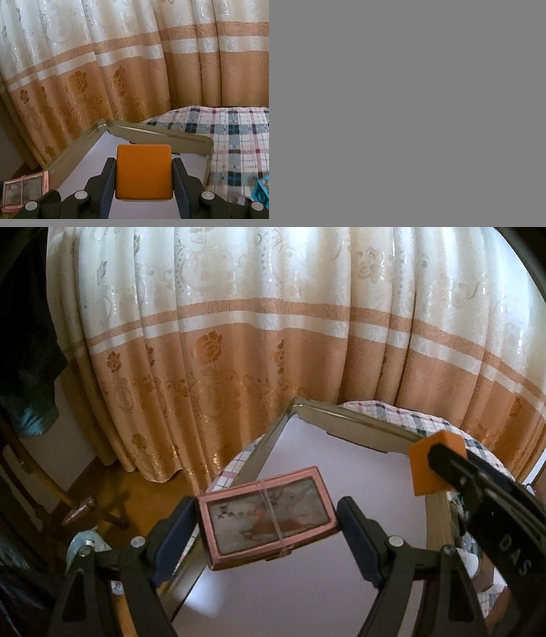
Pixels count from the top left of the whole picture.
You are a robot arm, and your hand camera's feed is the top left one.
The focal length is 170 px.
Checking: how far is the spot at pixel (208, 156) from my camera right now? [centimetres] about 18.5 centimetres
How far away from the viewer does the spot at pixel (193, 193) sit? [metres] about 0.076 metres
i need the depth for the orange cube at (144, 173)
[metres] about 0.105 metres
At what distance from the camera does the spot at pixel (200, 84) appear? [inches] about 15.5 inches
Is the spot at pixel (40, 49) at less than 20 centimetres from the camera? nope
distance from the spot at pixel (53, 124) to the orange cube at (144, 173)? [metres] about 0.828 metres
